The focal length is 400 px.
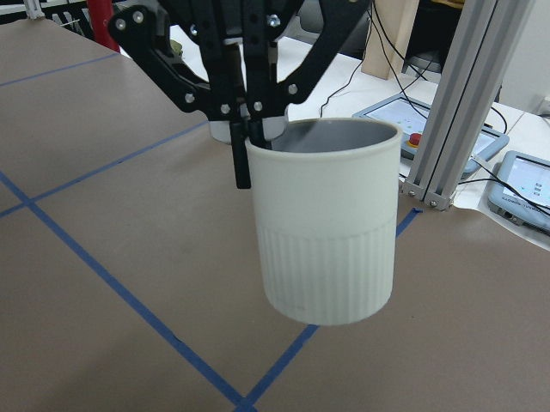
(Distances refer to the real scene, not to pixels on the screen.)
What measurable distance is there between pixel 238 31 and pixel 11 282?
1.259ft

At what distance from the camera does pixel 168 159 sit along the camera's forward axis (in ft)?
2.071

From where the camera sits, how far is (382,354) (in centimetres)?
38.9

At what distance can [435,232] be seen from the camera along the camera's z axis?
0.529 meters

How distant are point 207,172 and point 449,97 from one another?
0.348 m

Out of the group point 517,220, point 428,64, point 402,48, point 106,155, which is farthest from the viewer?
point 428,64

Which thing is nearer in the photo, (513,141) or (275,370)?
(275,370)

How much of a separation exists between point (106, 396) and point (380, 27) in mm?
1127

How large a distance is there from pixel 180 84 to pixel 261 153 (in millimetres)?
66

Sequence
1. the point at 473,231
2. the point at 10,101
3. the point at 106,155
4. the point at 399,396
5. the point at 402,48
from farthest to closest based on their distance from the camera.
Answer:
the point at 402,48 > the point at 10,101 > the point at 106,155 > the point at 473,231 > the point at 399,396

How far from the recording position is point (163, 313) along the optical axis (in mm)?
411

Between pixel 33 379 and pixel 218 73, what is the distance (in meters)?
0.318

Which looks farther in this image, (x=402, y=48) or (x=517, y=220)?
(x=402, y=48)

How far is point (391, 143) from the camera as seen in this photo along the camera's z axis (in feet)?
0.725

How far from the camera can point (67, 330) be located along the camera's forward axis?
390 mm

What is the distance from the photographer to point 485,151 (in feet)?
2.754

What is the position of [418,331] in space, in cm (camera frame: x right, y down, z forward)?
(14.8, 13.2, 41.1)

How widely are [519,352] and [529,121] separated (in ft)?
2.753

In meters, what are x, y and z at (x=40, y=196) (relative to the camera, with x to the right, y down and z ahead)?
(-0.323, -0.012, 0.545)

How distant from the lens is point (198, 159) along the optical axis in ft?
2.085

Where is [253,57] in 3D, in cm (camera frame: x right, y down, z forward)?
(-1.3, -8.2, 22.1)

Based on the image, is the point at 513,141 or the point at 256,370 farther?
the point at 513,141

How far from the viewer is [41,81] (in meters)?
0.824
